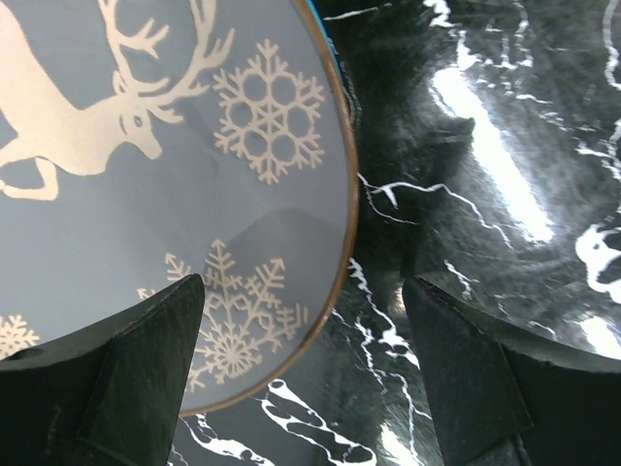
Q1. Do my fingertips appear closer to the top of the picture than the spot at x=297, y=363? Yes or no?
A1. Yes.

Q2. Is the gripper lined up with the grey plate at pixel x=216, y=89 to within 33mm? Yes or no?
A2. No

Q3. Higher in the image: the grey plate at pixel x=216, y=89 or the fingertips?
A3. In the image, the grey plate at pixel x=216, y=89 appears higher than the fingertips.

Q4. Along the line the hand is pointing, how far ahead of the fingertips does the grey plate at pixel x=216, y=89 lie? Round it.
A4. Still 0.04m.

